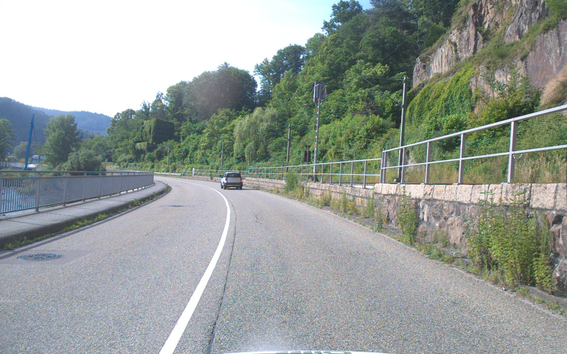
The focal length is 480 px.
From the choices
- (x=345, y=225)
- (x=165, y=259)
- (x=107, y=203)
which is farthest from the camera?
(x=107, y=203)

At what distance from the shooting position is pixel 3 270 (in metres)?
7.59

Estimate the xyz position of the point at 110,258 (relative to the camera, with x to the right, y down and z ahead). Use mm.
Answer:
(-3255, 1474, 8746)

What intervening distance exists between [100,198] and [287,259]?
1566cm

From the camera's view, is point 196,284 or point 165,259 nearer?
point 196,284

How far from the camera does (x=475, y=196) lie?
29.4ft

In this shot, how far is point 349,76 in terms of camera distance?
252 ft

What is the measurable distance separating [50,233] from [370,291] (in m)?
8.82

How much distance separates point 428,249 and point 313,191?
1783 centimetres

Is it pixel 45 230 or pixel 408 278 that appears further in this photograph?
pixel 45 230

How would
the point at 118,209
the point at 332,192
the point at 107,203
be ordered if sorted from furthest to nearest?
the point at 332,192, the point at 107,203, the point at 118,209

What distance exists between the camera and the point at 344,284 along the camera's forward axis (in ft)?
21.8

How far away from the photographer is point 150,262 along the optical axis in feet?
27.6

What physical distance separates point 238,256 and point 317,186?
17.6 metres

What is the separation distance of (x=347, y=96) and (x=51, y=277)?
67.4 meters

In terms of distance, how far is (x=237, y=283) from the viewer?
6.72m

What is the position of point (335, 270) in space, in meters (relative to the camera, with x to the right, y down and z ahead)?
(0.77, 1.50, 7.78)

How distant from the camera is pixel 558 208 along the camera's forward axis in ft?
21.0

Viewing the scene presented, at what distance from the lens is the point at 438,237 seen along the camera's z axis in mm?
10146

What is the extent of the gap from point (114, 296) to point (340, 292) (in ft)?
9.57

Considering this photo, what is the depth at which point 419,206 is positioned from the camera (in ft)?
38.9

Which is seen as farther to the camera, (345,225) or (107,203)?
(107,203)

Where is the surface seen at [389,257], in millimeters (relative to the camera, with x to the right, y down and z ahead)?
(1889, 1495, 8898)
